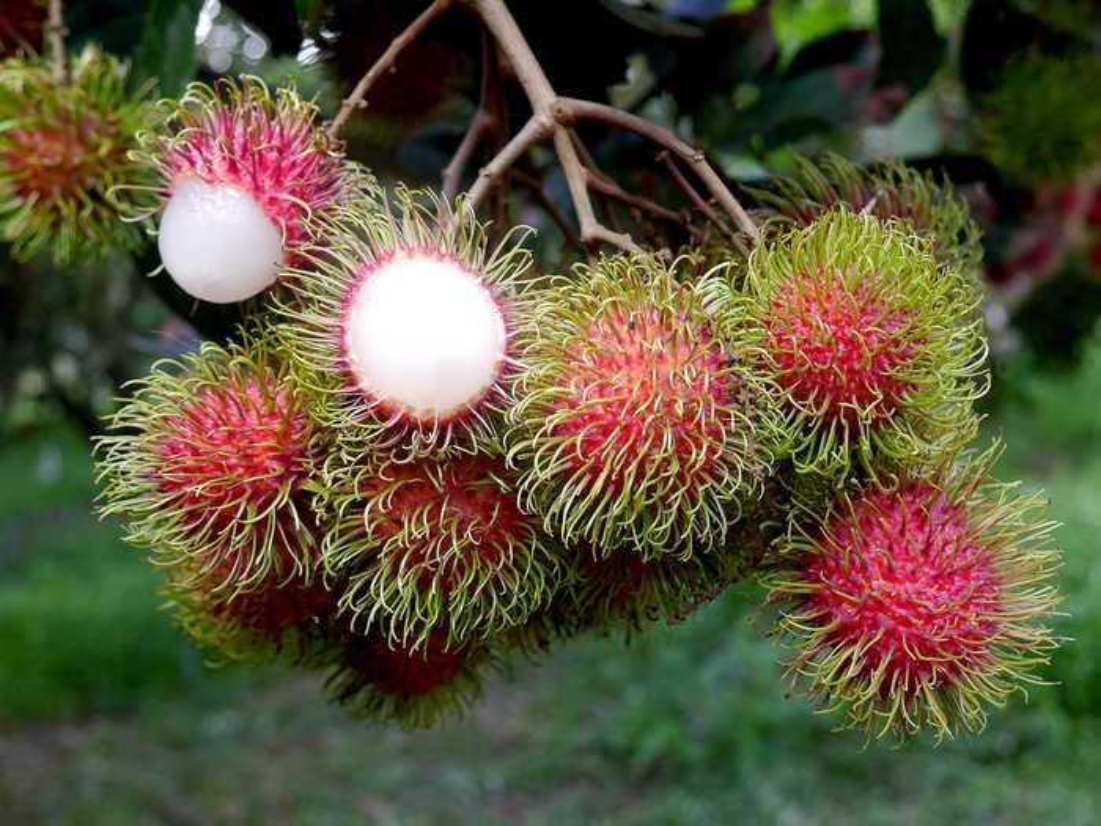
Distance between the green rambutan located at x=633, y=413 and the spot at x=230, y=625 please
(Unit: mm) 116
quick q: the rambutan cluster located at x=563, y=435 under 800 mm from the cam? yes
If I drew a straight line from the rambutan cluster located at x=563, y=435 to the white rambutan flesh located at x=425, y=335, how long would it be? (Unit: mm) 34
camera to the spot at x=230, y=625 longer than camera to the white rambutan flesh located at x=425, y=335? yes
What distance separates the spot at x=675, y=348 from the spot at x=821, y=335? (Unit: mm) 31
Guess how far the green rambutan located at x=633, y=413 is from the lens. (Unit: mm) 375
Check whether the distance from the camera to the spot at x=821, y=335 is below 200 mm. no
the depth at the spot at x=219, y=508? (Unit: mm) 393
